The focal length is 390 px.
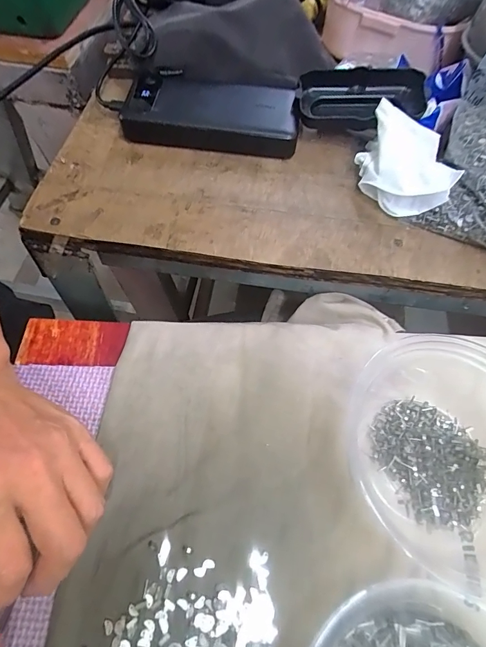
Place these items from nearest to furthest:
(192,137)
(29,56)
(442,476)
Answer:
(442,476) < (192,137) < (29,56)

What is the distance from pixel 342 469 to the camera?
0.25 meters

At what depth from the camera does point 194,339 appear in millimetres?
294

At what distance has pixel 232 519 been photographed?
0.23 metres

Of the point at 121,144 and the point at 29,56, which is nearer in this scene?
the point at 121,144

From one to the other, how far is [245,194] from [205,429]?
0.633 feet

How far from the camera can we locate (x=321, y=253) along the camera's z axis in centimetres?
29.9

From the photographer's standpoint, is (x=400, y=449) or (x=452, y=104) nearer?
(x=400, y=449)

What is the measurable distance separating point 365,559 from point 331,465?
0.176 ft

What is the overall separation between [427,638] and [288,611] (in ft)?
0.22

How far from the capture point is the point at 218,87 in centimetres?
35.0

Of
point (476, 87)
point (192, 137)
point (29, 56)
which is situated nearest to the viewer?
point (476, 87)

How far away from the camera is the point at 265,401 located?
10.38 inches

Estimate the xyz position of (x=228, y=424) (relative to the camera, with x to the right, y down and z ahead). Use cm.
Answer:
(-0.9, 6.7, 25.5)

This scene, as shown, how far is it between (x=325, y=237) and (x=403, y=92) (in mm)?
164

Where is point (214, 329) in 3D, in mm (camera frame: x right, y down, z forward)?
(-22, 5, 303)

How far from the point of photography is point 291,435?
0.25 m

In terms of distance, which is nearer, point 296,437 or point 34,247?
point 296,437

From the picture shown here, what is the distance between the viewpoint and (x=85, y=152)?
34.8cm

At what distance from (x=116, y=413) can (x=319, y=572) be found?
15.6 cm

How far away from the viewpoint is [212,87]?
0.35m

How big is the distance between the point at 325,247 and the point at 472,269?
0.11 metres

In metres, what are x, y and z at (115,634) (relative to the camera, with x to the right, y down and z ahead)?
(-0.066, 0.160, 0.199)
